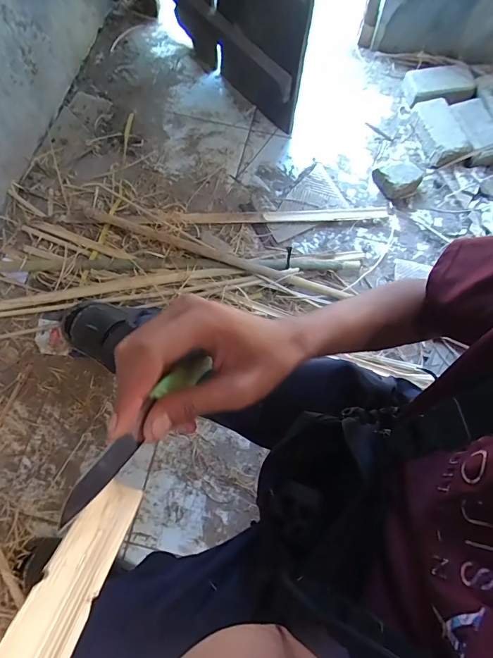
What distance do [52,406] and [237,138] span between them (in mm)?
978

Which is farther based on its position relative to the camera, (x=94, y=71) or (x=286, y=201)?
(x=94, y=71)

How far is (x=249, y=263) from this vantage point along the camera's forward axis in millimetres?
1063

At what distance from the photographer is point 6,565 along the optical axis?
0.85 meters

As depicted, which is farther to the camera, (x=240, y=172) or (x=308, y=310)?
(x=240, y=172)

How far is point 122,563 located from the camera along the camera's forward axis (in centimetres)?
87.3

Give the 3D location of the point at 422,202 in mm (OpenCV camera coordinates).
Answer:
(548, -394, 1224)

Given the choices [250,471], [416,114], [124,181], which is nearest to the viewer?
[250,471]

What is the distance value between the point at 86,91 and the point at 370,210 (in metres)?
1.04

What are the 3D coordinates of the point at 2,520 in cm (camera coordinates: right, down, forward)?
(-55.7, 43.8, 89.6)

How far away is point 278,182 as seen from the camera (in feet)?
4.04

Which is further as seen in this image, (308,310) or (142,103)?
(142,103)

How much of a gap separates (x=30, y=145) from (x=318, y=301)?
38.69 inches

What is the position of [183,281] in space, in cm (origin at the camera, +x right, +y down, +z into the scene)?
(-17.0, -12.9, 106.1)

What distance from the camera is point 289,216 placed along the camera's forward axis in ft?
3.84

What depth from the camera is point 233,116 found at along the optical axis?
51.57 inches

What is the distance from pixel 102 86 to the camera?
1.37m

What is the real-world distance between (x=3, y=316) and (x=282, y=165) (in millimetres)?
923

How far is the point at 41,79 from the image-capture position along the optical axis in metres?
1.19

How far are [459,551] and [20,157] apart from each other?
1361 millimetres

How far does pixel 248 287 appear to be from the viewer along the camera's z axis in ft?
3.50

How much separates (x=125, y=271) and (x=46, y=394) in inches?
14.71

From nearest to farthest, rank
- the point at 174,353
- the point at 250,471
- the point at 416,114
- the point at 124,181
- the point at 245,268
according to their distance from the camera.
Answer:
the point at 174,353
the point at 250,471
the point at 245,268
the point at 124,181
the point at 416,114
